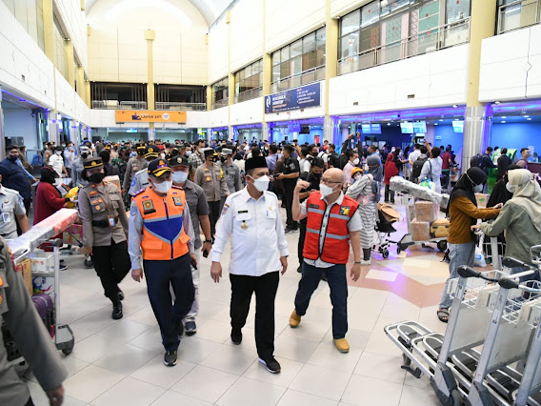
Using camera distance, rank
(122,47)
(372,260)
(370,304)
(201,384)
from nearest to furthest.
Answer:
(201,384) → (370,304) → (372,260) → (122,47)

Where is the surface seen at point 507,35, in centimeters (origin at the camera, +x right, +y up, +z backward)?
(588, 416, -1021)

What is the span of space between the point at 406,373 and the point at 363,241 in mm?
3211

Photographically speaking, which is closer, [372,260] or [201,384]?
[201,384]

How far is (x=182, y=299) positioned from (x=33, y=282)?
1351 mm

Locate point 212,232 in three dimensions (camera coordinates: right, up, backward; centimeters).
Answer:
(-106, -54, -755)

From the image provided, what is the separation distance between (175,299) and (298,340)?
51.5 inches

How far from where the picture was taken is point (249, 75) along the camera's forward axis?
28.6m

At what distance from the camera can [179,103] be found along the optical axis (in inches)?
1573

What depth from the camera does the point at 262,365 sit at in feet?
11.9

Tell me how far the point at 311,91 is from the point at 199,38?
24.1m

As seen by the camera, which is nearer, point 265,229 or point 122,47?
point 265,229

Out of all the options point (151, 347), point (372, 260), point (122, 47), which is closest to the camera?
point (151, 347)

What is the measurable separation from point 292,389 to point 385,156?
1518 centimetres

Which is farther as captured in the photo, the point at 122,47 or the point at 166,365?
the point at 122,47

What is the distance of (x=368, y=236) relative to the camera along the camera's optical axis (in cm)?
661

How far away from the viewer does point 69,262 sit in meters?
6.75

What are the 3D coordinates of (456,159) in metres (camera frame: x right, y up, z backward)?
(8.01, 1.86, -17.65)

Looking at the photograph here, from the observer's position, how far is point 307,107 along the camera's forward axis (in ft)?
64.5

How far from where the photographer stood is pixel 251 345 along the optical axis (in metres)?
3.99

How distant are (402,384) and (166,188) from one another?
258cm

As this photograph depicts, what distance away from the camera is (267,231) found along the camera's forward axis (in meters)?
3.53

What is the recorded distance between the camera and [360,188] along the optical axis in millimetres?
6112
